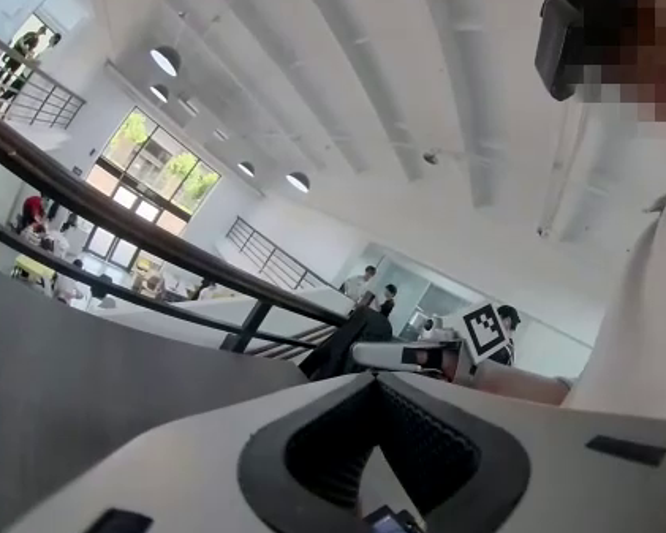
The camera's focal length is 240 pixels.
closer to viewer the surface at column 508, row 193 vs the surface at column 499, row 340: The surface at column 499, row 340.
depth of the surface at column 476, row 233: 4.02 m.
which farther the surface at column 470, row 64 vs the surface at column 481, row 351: The surface at column 470, row 64.
